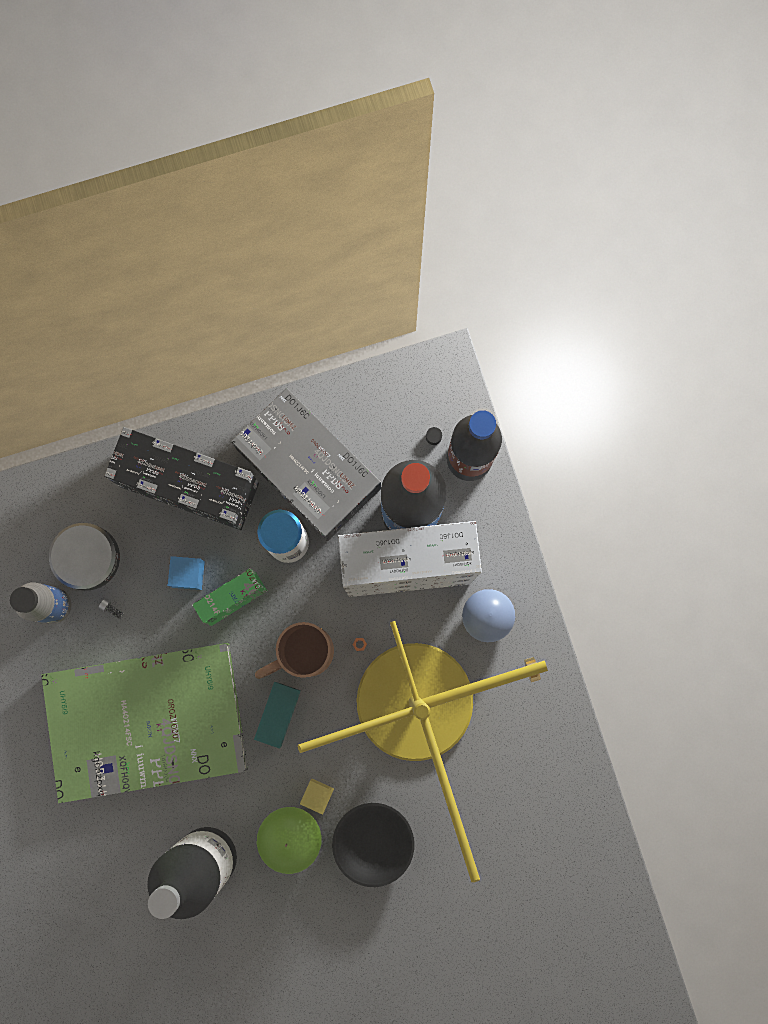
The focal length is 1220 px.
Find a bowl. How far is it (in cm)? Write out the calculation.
Location: (373, 845)
Endpoints: (373, 803), (373, 886)
Span in pixels = 886 − 803 = 83 px
Actual span ≈ 10.0 cm
Distance = focal length × actual span ÷ span in pixels = 1220 × 10.0 ÷ 83 = 147.0 cm
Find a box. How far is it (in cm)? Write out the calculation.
Location: (182, 478)
Endpoints: (113, 453), (251, 503)
Span in pixels = √((251 − 113)² + (503 − 453)²) = 147 px
Actual span ≈ 18.3 cm
Distance = focal length × actual span ÷ span in pixels = 1220 × 18.3 ÷ 147 = 151.9 cm
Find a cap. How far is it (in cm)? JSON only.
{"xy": [433, 436], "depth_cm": 158.5}
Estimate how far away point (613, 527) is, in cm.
232.3
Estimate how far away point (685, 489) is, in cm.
233.1
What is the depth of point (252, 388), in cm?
236.0
